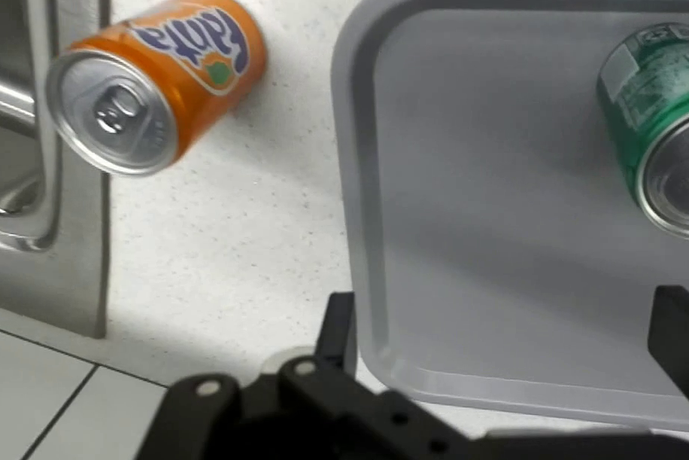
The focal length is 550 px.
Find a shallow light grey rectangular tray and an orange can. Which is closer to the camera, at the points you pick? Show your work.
Shallow light grey rectangular tray: pixel (511, 254), depth ≈ 35.1 cm
Orange can: pixel (146, 80), depth ≈ 21.0 cm
Depths: 21.0 < 35.1
Closer to the camera: orange can
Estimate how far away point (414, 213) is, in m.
0.344
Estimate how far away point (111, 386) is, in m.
0.482
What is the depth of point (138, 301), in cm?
43.7
